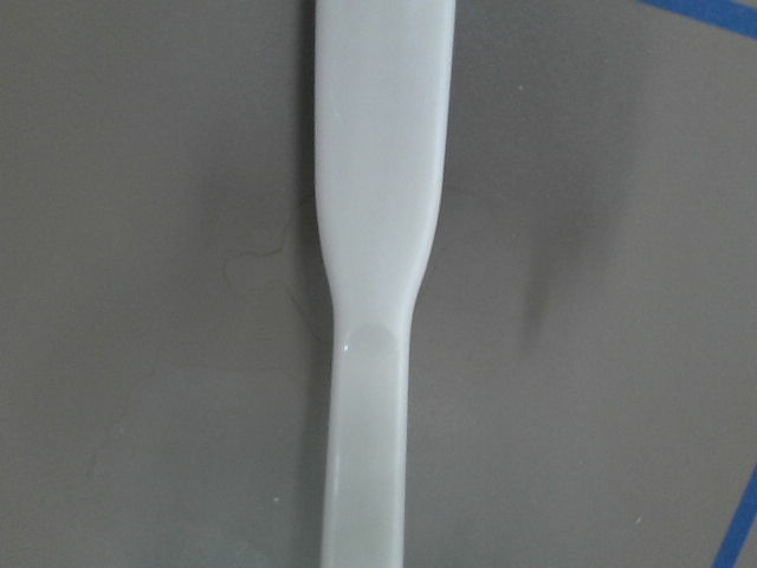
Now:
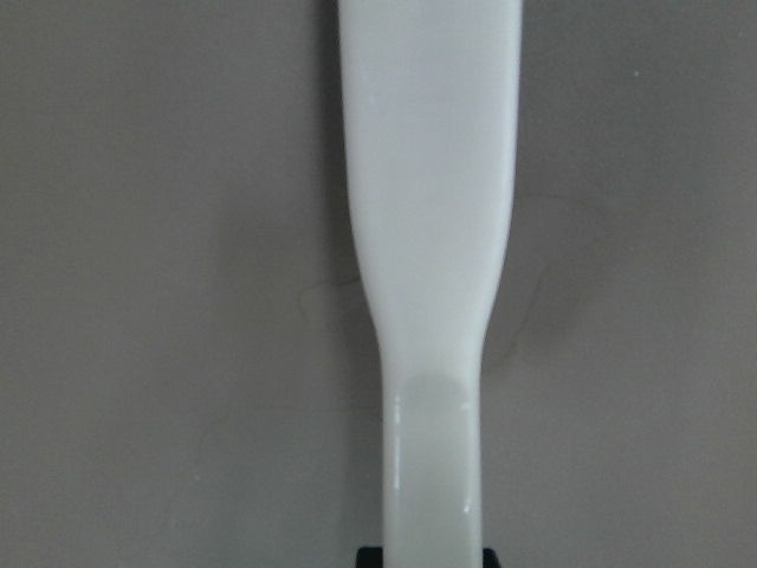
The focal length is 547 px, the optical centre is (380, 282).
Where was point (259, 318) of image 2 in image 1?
[186, 283]
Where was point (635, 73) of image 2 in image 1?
[520, 88]
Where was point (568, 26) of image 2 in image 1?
[465, 43]
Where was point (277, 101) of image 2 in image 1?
[211, 88]
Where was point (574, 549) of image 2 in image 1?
[462, 503]
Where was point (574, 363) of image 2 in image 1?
[465, 335]
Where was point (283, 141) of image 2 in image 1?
[215, 124]
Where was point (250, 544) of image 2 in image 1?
[168, 496]
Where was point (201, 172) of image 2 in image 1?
[139, 147]
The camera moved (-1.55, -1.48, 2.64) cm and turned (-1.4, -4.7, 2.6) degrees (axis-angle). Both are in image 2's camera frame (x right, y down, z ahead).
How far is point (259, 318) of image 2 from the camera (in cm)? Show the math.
Same point in image 1: (186, 283)
Lens distortion: small
With the camera's turn undone = (186, 283) rotated by (1.4, 4.7, -2.6) degrees = (235, 277)
Parallax in y = 277 - 318 = -41 px
Pixels from centre = 277 - 282 = -5 px
Depth = (focal length × move down - pixels from centre × move ahead) / parallax = (547 × (-1.48) - (-5) × 2.64) / (-41) = (-809.56 - (-13.2)) / (-41) = -796.36 / (-41) = 19.4 cm
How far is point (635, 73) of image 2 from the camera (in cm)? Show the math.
Same point in image 1: (520, 88)
Lens distortion: small
With the camera's turn undone = (520, 88) rotated by (1.4, 4.7, -2.6) degrees = (561, 60)
Parallax in x = 561 - 635 = -74 px
Pixels from centre = 561 - 380 = 181 px
Depth = (focal length × move right - pixels from centre × move ahead) / parallax = (547 × (-1.55) - 181 × 2.64) / (-74) = (-847.85 - 477.84) / (-74) = -1325.69 / (-74) = 17.9 cm
